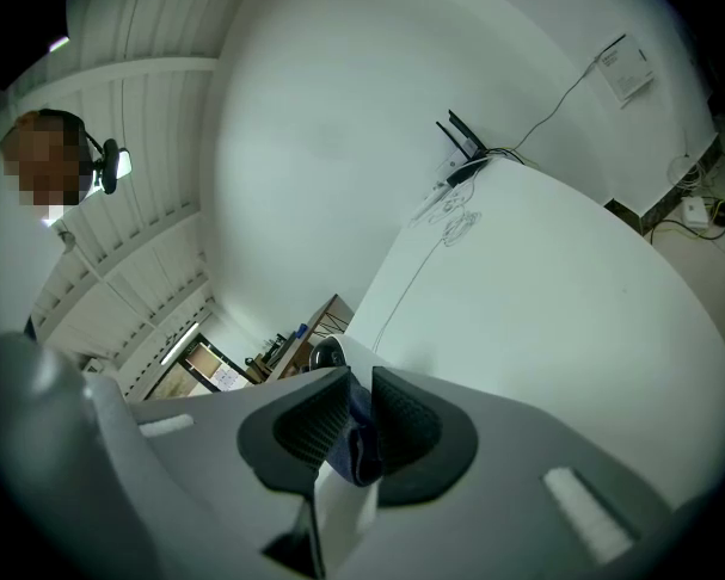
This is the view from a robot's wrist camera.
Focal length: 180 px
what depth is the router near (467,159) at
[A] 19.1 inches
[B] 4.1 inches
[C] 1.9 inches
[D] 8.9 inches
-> [A]
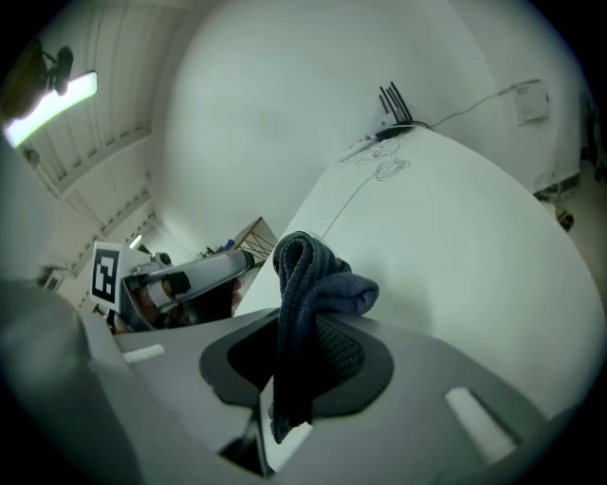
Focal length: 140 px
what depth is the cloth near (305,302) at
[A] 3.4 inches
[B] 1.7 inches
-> [A]
